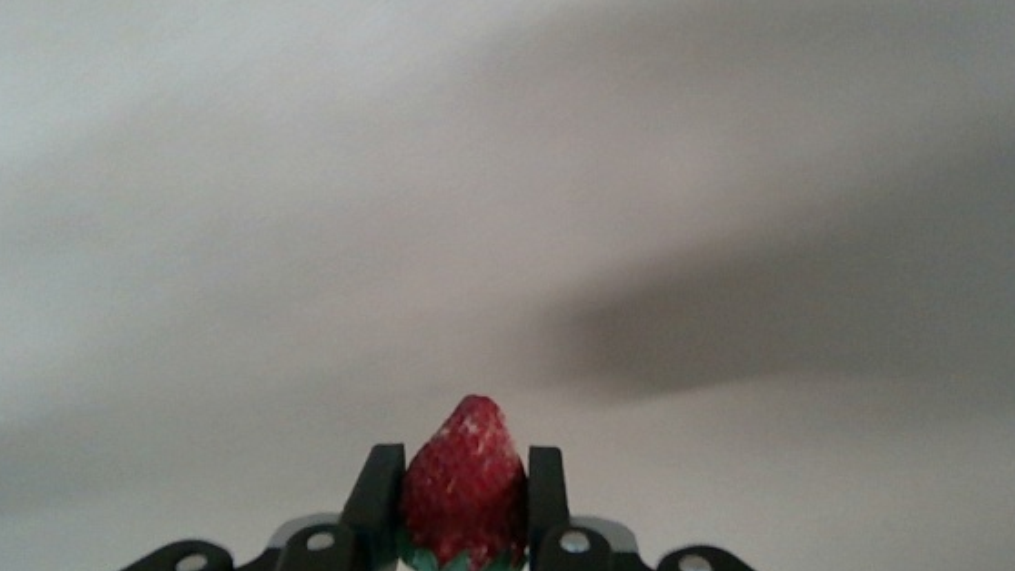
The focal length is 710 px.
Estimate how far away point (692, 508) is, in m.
0.229
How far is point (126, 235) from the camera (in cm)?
23.0
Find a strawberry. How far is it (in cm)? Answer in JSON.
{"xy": [464, 484], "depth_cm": 13.8}
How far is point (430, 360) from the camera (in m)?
0.226
